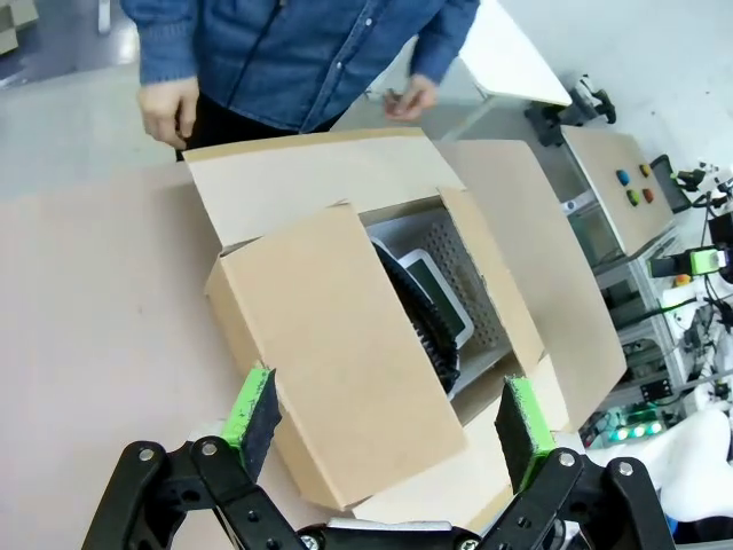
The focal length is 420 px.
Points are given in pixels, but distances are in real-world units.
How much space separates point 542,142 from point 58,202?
296.4cm

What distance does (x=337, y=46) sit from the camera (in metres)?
0.497

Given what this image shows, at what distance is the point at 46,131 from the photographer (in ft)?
3.675

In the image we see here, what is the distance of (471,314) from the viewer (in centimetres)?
56.8

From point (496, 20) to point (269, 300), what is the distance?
1.356 meters

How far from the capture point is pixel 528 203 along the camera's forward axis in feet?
2.675

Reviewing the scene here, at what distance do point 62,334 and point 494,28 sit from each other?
1402 millimetres

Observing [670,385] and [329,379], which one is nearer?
[329,379]

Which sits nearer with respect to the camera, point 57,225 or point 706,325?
point 57,225

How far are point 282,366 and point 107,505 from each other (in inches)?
10.86

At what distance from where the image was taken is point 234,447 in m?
0.099

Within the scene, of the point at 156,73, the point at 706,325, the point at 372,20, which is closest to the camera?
the point at 156,73

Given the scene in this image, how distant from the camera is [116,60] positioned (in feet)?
4.389

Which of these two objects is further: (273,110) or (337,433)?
(273,110)

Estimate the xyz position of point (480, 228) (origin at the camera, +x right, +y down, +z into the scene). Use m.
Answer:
(0.150, -0.069, 0.533)

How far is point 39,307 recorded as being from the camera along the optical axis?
337 mm

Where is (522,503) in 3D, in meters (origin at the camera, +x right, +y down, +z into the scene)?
(0.035, 0.049, 0.079)

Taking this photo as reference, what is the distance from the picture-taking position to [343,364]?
0.371 meters

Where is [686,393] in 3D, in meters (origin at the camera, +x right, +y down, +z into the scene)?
(1.627, 0.572, 1.617)

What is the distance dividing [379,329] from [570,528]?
0.718m

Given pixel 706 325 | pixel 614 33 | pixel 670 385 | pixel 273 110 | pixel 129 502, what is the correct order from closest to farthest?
pixel 129 502 < pixel 273 110 < pixel 670 385 < pixel 706 325 < pixel 614 33

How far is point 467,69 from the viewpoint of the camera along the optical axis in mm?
933

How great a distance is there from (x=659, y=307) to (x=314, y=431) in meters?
1.581
